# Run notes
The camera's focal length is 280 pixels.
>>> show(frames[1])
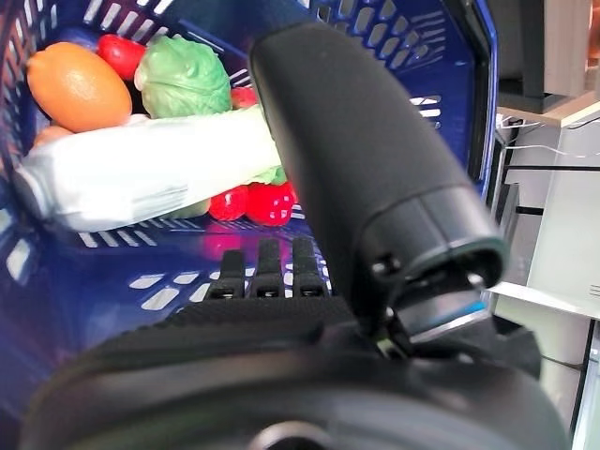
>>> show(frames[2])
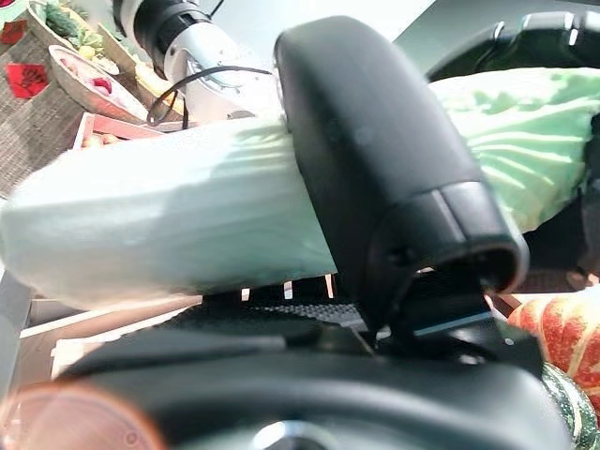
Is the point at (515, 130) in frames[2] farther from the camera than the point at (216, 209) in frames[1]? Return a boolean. False
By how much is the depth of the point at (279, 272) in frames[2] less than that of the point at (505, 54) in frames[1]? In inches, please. 12.2
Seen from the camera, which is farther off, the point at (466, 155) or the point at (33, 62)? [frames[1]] point at (466, 155)
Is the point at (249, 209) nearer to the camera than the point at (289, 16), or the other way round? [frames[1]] point at (289, 16)
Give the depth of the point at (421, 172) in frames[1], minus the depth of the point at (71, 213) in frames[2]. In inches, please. -1.2
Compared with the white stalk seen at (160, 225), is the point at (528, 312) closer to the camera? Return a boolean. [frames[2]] False
